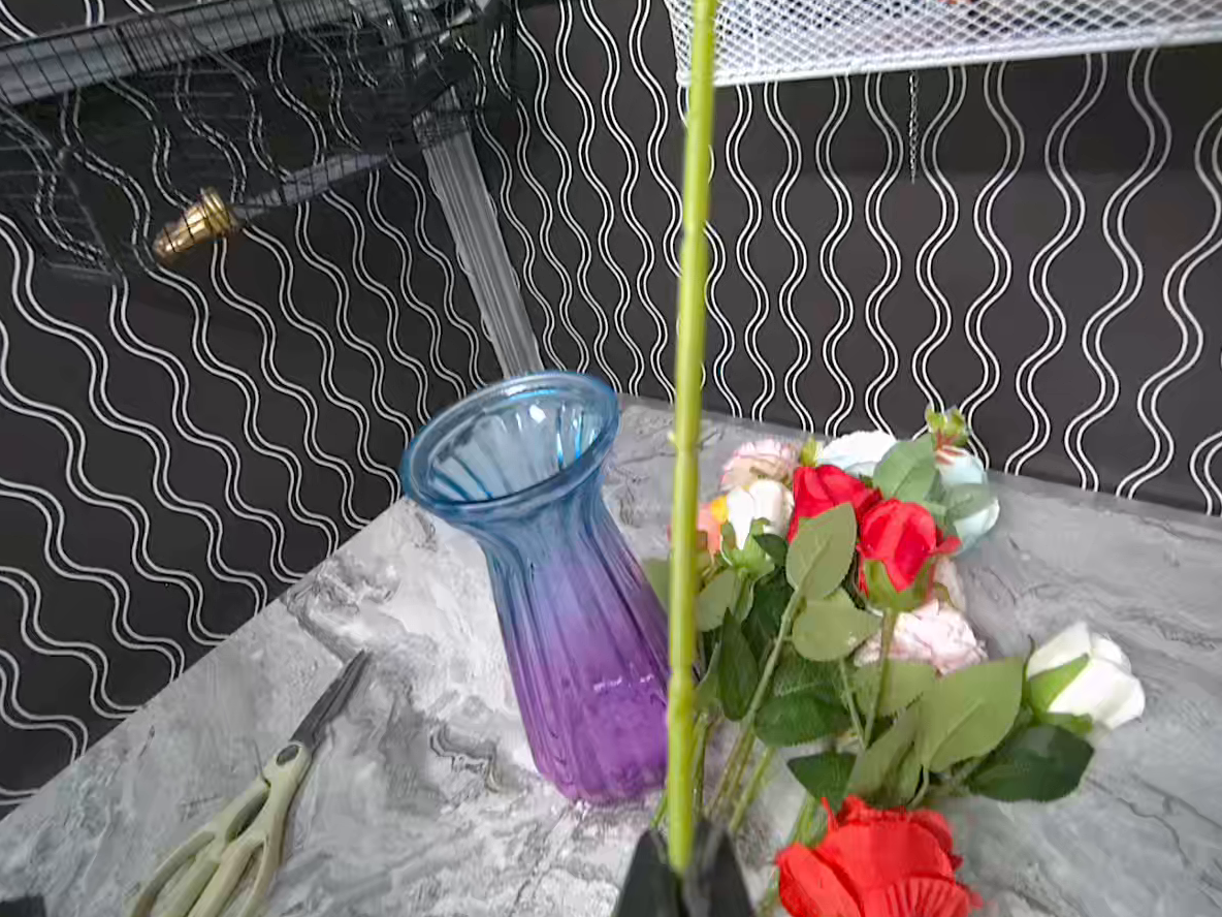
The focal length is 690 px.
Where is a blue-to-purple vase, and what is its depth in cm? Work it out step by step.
Location: (568, 601)
Endpoints: (500, 383), (589, 803)
Apparent span = √((589 - 500)² + (803 - 383)²) = 429 px
Real span ≈ 22.4 cm
Distance = focal length × real span / apparent span = 690 × 22.4 / 429 = 36.0 cm
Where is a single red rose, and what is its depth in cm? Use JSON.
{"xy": [877, 885], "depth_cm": 28.6}
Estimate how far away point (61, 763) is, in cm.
56.2
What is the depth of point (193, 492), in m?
0.605
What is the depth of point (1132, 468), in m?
0.531
